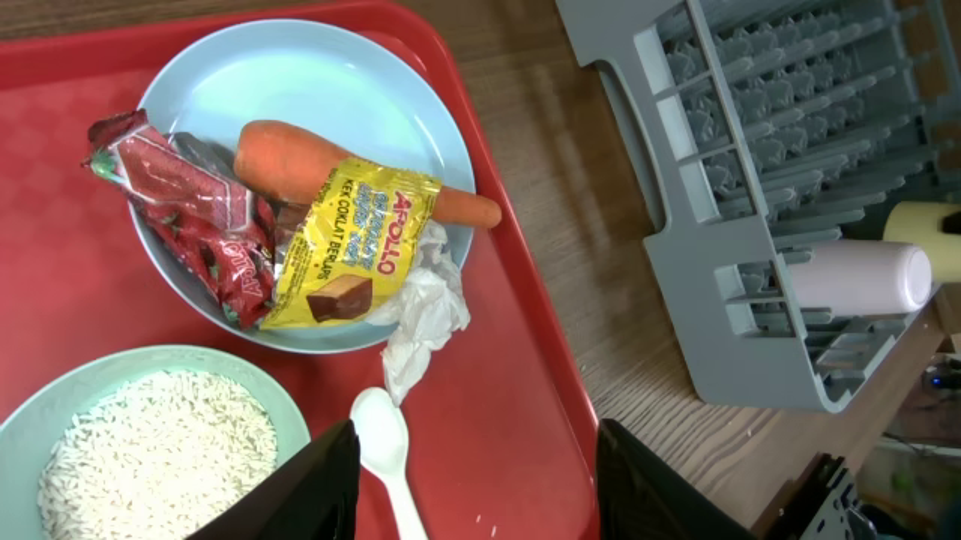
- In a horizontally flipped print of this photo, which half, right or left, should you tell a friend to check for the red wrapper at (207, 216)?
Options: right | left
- right
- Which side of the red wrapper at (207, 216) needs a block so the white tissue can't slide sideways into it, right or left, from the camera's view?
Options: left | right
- right
